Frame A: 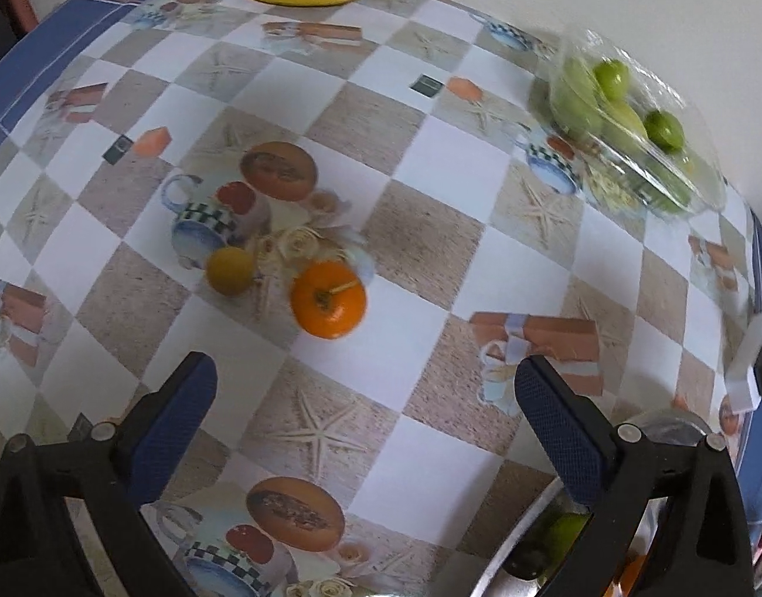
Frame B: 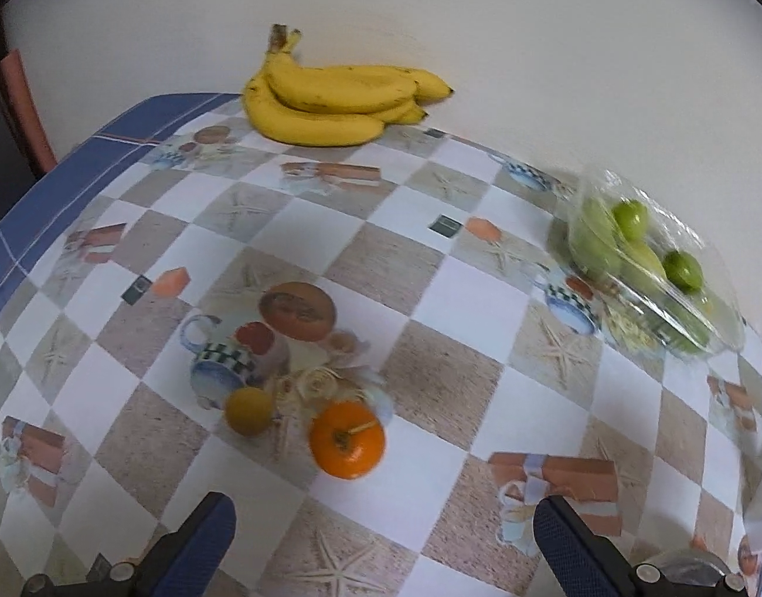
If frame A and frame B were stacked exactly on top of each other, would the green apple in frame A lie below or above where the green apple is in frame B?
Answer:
above
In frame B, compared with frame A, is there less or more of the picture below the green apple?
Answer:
less
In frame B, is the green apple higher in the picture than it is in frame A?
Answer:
no
